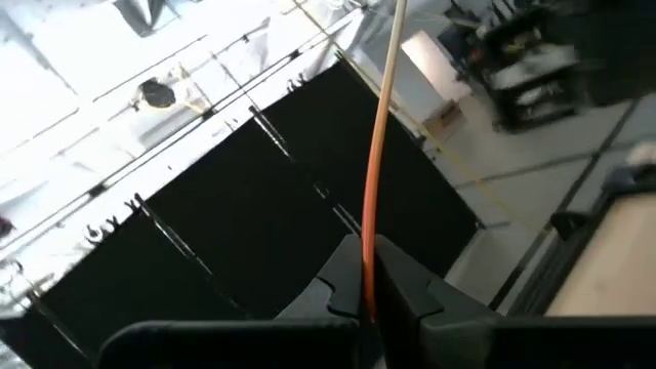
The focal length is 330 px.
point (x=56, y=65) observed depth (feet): 9
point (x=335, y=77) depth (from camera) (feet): 8
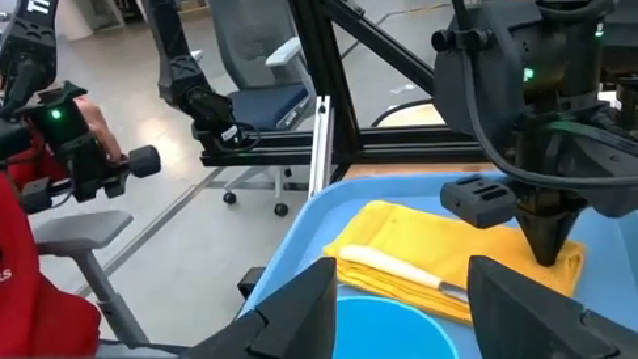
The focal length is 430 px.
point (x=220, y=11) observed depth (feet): 7
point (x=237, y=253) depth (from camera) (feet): 6
